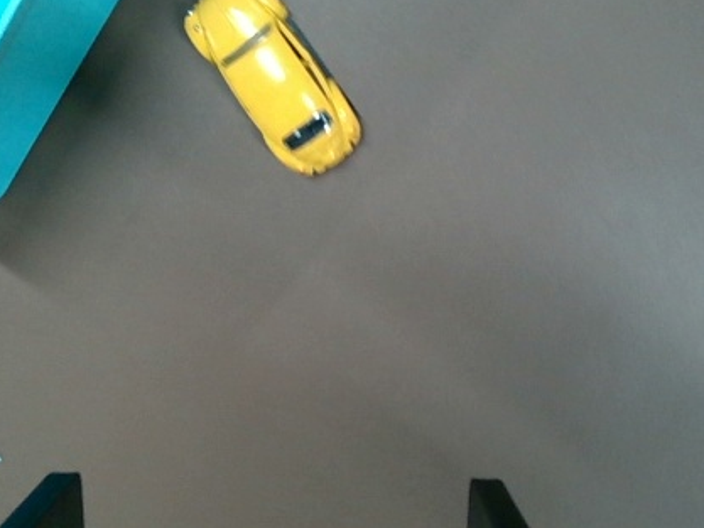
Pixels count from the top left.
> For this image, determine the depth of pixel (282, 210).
361 millimeters
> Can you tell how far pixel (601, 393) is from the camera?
376 millimeters
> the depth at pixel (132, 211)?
366 millimeters
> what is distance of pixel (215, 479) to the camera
406 millimeters
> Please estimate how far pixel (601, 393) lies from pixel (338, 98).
221 millimeters
